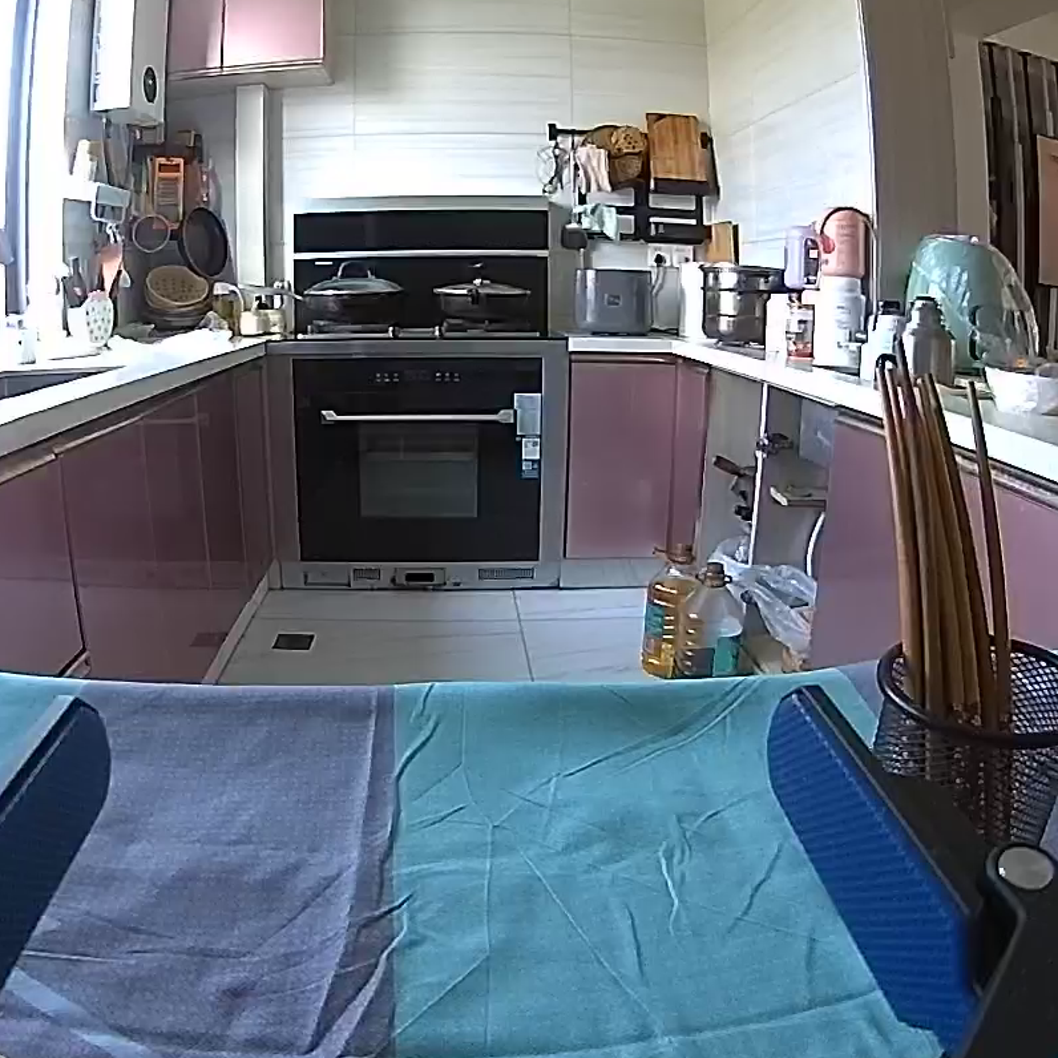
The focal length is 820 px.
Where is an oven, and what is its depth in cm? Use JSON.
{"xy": [419, 456], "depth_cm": 249.8}
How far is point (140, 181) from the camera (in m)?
2.582
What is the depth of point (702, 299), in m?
2.268
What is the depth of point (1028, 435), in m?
0.801
